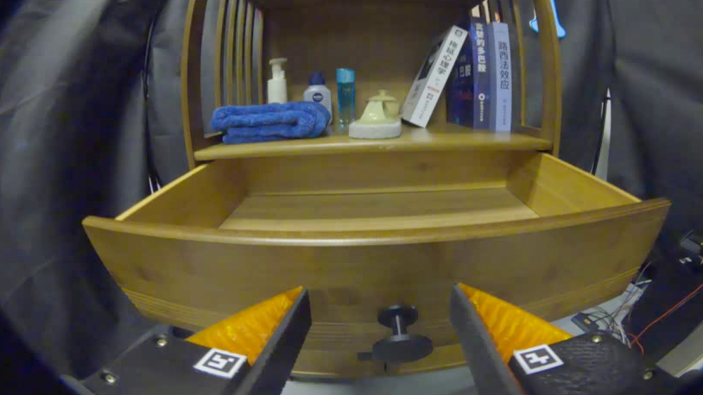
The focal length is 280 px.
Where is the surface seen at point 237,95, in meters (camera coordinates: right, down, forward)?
(-0.247, -0.241, 0.526)

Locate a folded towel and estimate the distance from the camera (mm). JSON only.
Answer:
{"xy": [270, 120], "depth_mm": 391}

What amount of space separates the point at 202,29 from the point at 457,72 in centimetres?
51.5

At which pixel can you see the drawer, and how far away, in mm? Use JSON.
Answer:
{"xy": [376, 242], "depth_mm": 142}

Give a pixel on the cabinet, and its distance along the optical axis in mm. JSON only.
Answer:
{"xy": [376, 35], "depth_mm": 589}

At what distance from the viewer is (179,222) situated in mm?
277

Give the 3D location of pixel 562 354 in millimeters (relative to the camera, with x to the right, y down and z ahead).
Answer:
(66, 61, 58)

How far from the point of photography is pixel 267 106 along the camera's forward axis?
0.411 metres

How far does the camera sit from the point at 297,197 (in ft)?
1.632

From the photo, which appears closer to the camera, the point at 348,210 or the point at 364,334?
the point at 364,334

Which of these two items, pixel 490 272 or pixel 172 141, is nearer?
pixel 490 272

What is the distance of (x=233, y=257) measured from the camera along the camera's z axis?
153 millimetres

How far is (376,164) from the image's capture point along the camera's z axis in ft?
1.561

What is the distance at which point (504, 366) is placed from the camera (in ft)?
0.218

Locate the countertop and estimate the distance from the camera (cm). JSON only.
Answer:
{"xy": [428, 141], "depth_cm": 36.0}

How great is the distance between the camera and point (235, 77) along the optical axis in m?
0.508

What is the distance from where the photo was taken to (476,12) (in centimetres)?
51.4

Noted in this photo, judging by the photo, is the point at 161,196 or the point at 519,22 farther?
the point at 519,22

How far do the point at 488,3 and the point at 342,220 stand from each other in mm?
600

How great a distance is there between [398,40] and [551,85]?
1.389ft

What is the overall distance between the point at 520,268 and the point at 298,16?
2.476 ft
